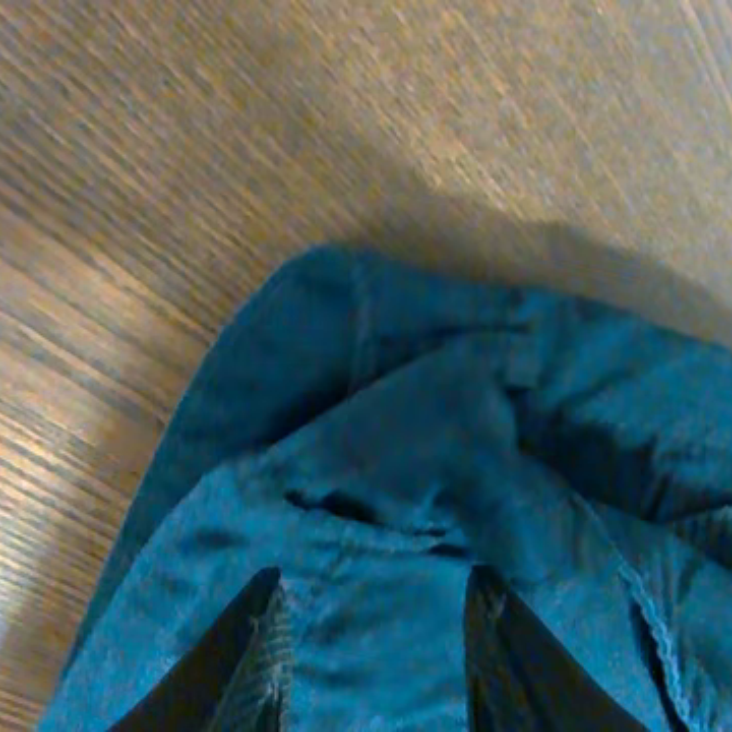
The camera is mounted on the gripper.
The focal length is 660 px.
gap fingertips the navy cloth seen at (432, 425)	6.6 cm.
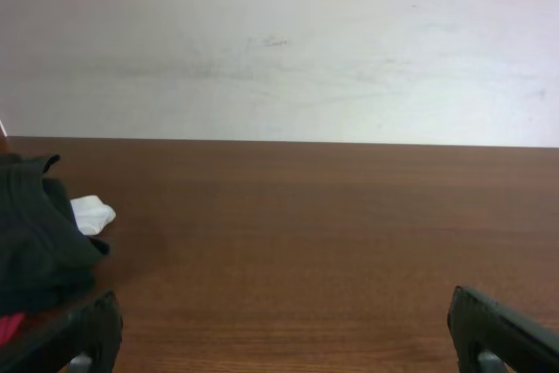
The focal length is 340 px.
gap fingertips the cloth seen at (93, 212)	35.9 cm.
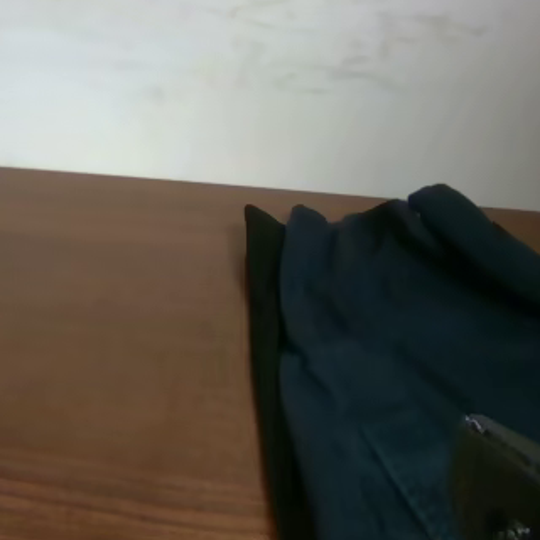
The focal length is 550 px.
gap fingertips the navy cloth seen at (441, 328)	34.7 cm.
